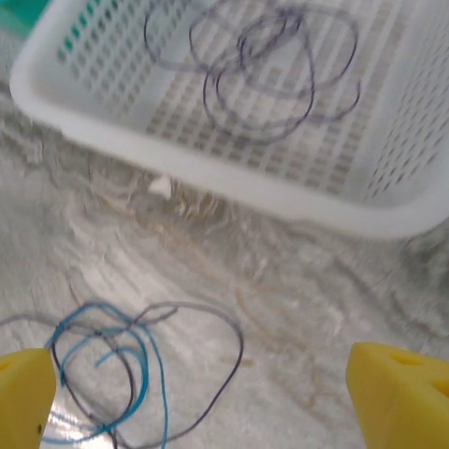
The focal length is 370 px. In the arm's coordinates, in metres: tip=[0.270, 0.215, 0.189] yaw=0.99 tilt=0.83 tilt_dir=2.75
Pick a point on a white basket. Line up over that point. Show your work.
White basket: pixel (205, 167)
Where the gripper would land: (251, 364)
Error right in the picture: about -0.008 m
Error up in the picture: about 0.093 m
Picture right, in the arm's axes = (cos(yaw), sin(yaw)) = (cos(0.99), sin(0.99)) = (0.549, 0.836)
Picture up, in the arm's axes = (-sin(yaw), cos(yaw)) = (-0.836, 0.549)
Move = error right * picture right + error up * picture up = -0.008 * (0.549, 0.836) + 0.093 * (-0.836, 0.549) = (-0.082, 0.044) m
New position = tip + move = (0.270, 0.215) + (-0.082, 0.044) = (0.188, 0.259) m
Length of the move = sqrt((-0.082)^2 + 0.044^2) = 0.093 m
Lined up already (within 0.02 m)? 0.093 >= 0.02, so no
